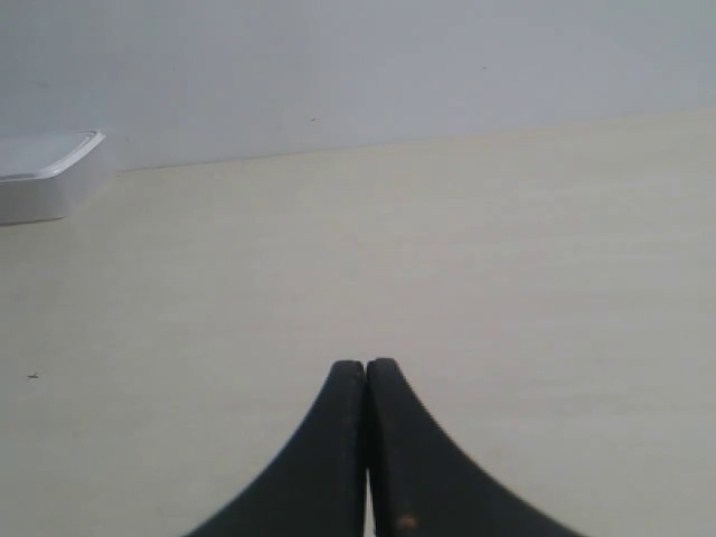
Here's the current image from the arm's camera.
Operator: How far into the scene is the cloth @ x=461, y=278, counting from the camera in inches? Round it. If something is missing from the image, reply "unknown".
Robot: unknown
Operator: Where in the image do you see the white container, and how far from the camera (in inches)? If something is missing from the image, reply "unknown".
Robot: x=45, y=175, 25 inches
